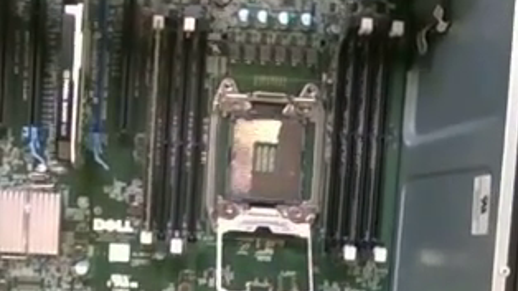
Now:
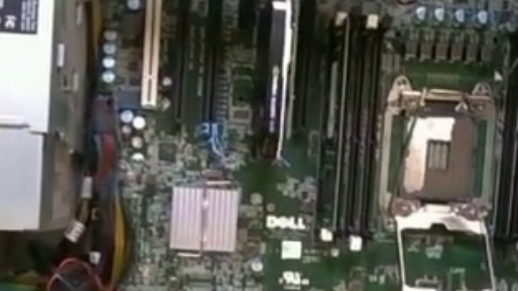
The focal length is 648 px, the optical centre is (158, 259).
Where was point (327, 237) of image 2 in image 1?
[146, 240]
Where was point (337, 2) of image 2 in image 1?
[161, 5]
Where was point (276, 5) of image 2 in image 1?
[68, 9]
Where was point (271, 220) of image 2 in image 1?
[98, 223]
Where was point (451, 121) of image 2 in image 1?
[278, 123]
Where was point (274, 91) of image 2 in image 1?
[66, 95]
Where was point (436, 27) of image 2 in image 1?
[262, 29]
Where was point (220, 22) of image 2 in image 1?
[44, 26]
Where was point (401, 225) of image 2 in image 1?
[224, 228]
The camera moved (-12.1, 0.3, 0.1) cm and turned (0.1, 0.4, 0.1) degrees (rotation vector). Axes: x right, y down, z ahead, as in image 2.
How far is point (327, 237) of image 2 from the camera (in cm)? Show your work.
In image 1: (146, 240)
Lens distortion: small
With the camera's turn undone = (146, 240) rotated by (-0.1, -0.4, -0.1) degrees = (141, 241)
Disparity in x = 141 - 327 = -186 px
Pixels from centre = 141 - 158 = -17 px
Depth = (focal length * move right - pixels from centre * move ahead) / disparity = (648 * (-12.1) - (-17) * 0.1) / (-186) = (-7840.8 - (-1.7)) / (-186) = -7839.1 / (-186) = 42.1 cm
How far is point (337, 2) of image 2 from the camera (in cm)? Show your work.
In image 1: (161, 5)
Lens distortion: small
With the camera's turn undone = (161, 5) rotated by (-0.1, -0.4, -0.1) degrees = (156, 6)
Disparity in x = 156 - 337 = -181 px
Pixels from centre = 156 - 158 = -2 px
Depth = (focal length * move right - pixels from centre * move ahead) / disparity = (648 * (-12.1) - (-2) * 0.1) / (-181) = (-7840.8 - (-0.2)) / (-181) = -7840.6 / (-181) = 43.3 cm
